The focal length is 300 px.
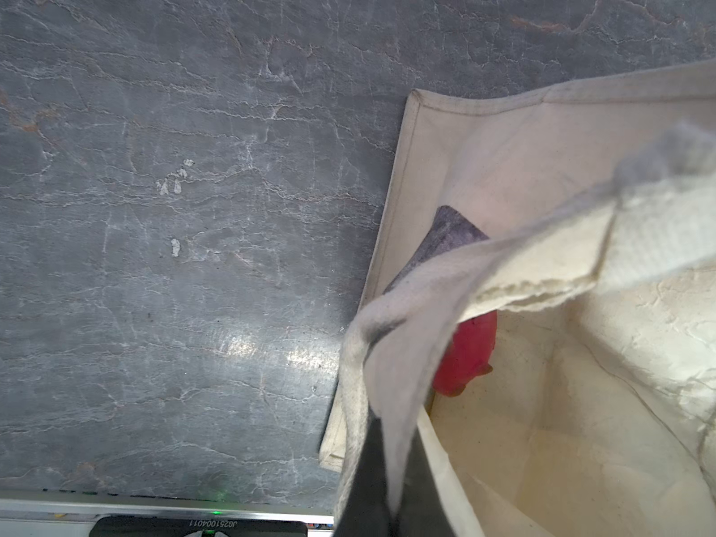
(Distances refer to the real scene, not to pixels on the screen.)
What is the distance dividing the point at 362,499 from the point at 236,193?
10.21 inches

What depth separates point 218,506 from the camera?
32.5 cm

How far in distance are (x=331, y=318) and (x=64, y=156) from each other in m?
0.243

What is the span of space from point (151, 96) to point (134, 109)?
1.6 cm

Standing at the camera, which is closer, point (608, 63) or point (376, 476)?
point (376, 476)

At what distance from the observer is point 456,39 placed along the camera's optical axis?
271mm

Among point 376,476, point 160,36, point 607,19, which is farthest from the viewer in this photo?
point 607,19

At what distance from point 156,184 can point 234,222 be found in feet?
0.212

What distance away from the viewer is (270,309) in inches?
11.65

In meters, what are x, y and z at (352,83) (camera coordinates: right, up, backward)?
(-0.004, 0.153, -0.268)

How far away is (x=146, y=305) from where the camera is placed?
0.927 feet

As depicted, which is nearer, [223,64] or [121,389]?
[223,64]

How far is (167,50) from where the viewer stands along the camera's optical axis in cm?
25.0

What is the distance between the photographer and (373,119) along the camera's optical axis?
27.5cm

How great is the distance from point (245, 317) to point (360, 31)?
260mm

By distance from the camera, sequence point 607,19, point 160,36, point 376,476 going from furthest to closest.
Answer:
point 607,19
point 160,36
point 376,476

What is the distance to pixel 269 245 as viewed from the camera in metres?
0.285

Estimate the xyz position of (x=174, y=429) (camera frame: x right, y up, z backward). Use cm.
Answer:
(-17.2, -14.2, -30.5)

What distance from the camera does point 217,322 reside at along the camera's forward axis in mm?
292

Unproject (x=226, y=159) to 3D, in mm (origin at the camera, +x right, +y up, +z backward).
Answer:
(-110, 87, -268)

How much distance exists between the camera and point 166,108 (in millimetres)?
257

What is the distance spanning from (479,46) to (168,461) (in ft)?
1.557

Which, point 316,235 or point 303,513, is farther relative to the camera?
point 303,513
